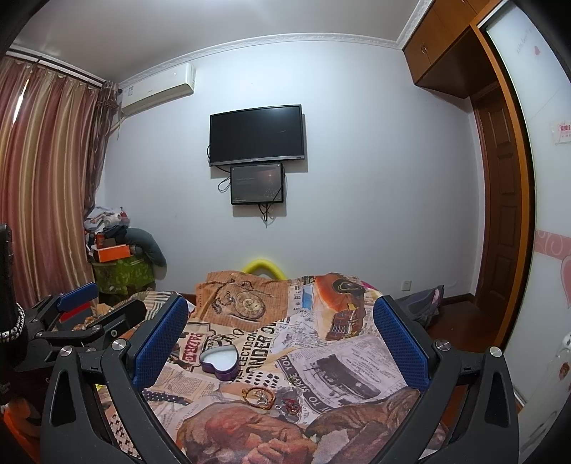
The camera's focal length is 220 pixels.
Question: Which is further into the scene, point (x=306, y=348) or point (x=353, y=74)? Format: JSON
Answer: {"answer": "point (x=353, y=74)"}

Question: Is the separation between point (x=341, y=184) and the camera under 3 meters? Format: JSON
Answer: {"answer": true}

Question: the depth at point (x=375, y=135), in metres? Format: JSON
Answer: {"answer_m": 1.48}

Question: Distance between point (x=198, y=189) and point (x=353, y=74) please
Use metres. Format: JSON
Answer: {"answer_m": 1.64}

